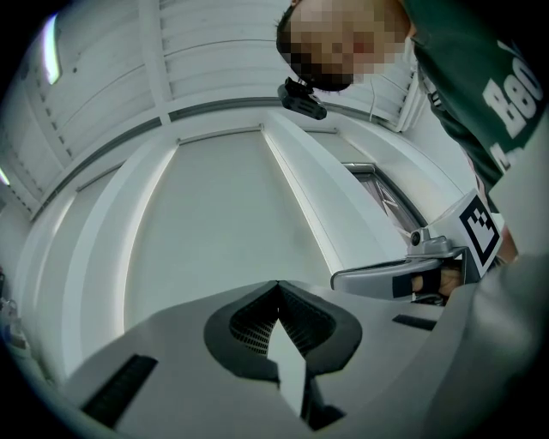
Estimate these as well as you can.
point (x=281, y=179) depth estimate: 60.6 cm
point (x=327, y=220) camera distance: 37.5 cm
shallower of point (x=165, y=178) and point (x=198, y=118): point (x=165, y=178)
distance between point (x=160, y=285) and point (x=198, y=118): 118.3 cm
